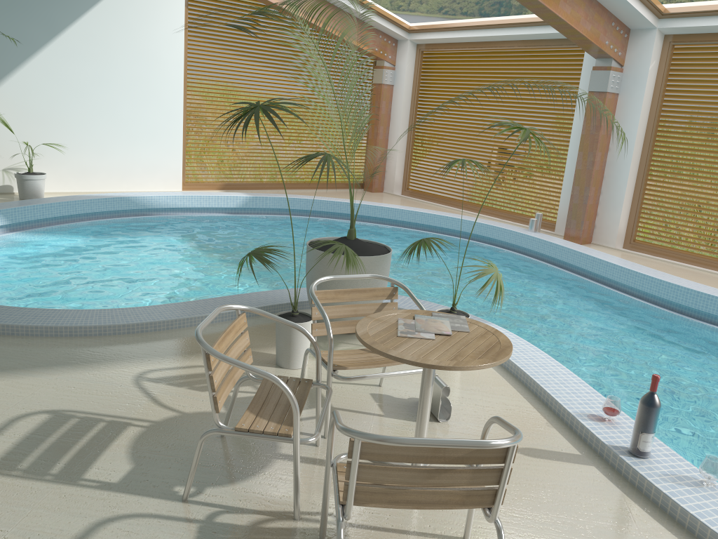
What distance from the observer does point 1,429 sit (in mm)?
3048

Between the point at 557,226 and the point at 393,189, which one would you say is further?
the point at 393,189

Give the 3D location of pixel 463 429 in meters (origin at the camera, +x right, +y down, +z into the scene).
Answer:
(0.58, 0.89, 3.45)

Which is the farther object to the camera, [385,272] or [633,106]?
[633,106]

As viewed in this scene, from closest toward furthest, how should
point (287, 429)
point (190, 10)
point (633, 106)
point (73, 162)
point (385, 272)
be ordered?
point (287, 429)
point (385, 272)
point (633, 106)
point (73, 162)
point (190, 10)

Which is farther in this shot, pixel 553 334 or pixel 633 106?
pixel 633 106

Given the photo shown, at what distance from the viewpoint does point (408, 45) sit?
40.1 feet

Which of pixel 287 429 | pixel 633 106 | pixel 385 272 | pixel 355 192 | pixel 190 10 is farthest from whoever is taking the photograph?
pixel 355 192

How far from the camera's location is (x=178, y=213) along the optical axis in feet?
33.4

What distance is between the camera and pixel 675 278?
7.22m

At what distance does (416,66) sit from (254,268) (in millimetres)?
6879

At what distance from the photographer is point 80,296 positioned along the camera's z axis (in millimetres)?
5847

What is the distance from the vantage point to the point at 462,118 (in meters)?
11.9

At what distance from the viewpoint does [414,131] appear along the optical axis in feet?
41.7

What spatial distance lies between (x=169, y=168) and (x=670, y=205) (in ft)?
39.0

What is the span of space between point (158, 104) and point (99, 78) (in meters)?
0.99

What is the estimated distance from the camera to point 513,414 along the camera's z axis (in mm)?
3687

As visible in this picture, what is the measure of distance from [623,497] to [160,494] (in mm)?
2129

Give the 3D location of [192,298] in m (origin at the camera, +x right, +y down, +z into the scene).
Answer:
(-1.63, 0.28, 6.07)

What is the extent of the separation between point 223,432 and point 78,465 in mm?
803

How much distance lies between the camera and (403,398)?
3.77 m

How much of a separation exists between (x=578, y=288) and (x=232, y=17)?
7.66m

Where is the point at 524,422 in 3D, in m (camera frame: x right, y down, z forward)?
(0.96, 0.88, 3.60)
